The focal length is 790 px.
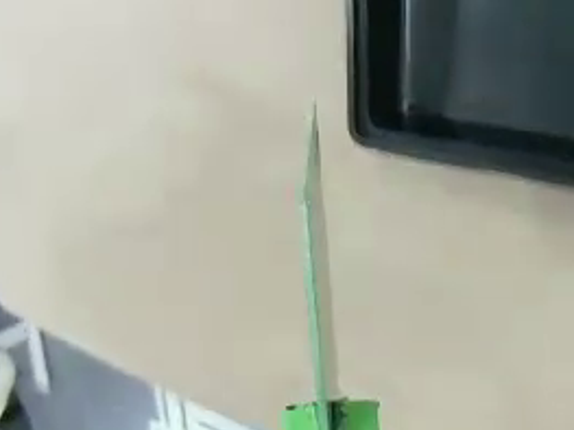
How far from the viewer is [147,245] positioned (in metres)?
0.550

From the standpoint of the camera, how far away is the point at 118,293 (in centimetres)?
59.1

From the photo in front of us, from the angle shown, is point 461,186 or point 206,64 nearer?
point 461,186

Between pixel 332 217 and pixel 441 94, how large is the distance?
101 millimetres

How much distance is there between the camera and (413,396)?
1.420 ft

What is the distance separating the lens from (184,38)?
46.9cm

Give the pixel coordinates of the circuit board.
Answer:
[317,260]

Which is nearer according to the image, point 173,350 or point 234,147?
point 234,147

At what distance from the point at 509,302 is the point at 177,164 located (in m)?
0.233

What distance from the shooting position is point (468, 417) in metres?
0.413

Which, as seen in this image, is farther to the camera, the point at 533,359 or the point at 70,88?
the point at 70,88

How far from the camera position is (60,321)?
0.666m

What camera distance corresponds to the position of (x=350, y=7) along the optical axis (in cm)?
35.0

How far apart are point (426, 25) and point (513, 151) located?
0.078m

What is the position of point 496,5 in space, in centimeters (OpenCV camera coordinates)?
(9.1, -9.4, 33.5)

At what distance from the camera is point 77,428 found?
262.9 centimetres

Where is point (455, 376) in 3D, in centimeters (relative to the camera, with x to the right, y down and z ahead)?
(8.9, 8.7, 41.1)

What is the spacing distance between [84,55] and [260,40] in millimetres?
166
